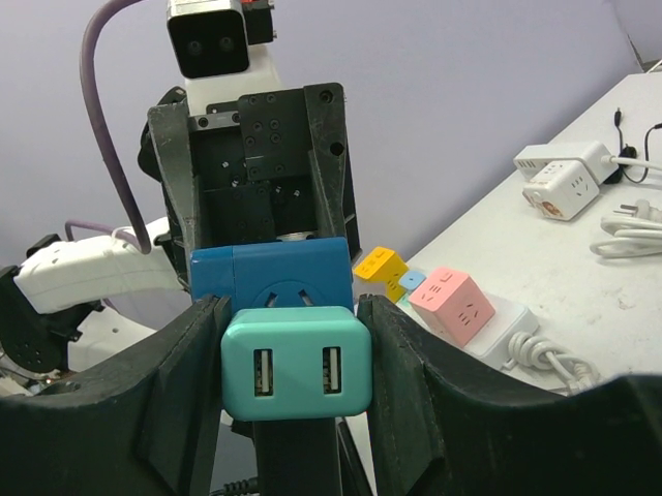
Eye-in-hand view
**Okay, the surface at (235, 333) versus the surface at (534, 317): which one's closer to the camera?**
surface at (235, 333)

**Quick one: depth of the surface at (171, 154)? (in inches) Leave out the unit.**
9.2

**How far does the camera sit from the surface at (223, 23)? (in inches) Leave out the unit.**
9.5

